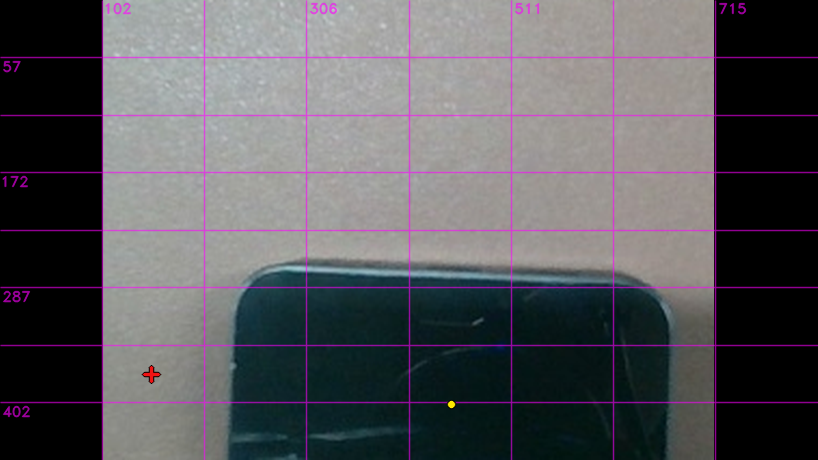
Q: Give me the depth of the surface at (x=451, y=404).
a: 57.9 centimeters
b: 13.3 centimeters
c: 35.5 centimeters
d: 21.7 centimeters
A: b
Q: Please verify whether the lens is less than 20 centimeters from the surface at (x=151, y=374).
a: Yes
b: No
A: a
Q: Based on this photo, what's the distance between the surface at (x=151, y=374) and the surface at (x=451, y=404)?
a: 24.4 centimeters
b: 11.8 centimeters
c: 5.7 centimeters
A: c
